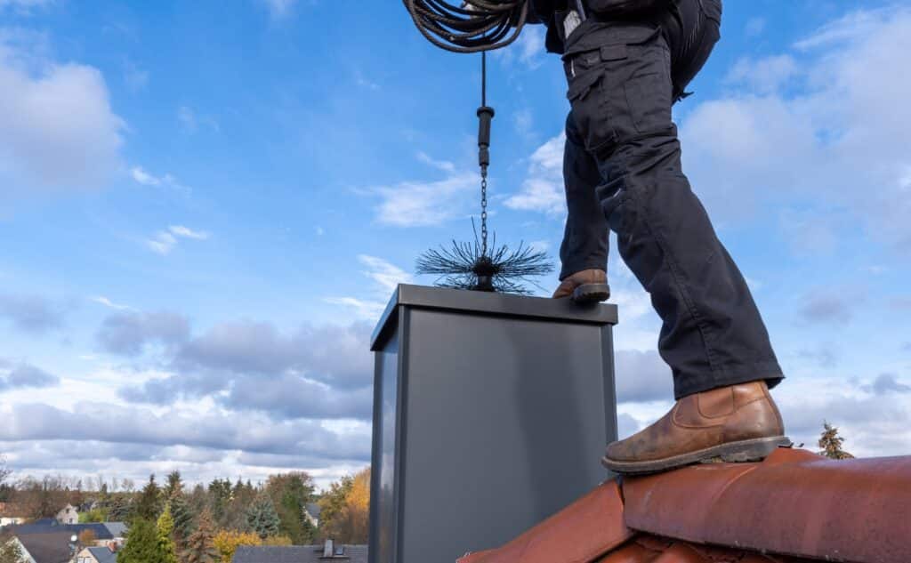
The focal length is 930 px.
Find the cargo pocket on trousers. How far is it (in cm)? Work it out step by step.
Position in the image: (591, 110)
Opposite edges: (583, 74), (599, 150)
Size in pixels = √((599 - 583)² + (150 - 74)²) = 78 px
Actual size ≈ 14.5 cm
Depth = focal length × actual size / size in pixels = 930 × 14.5 / 78 = 172.9 cm
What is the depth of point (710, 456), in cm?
146.7
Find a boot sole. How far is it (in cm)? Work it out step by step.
Position in the image: (705, 456)
Opposite edges: (601, 463), (793, 444)
Size in pixels = √((793 - 601)² + (463 - 444)²) = 193 px
Actual size ≈ 30.2 cm
Depth = focal length × actual size / size in pixels = 930 × 30.2 / 193 = 145.5 cm
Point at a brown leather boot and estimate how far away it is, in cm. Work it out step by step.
Position in the image: (705, 432)
Opposite edges: (601, 461), (778, 412)
Size in pixels = √((778 - 601)² + (461 - 412)²) = 184 px
Actual size ≈ 29.3 cm
Depth = focal length × actual size / size in pixels = 930 × 29.3 / 184 = 148.1 cm
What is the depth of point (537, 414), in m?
2.301
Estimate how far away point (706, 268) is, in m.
1.564
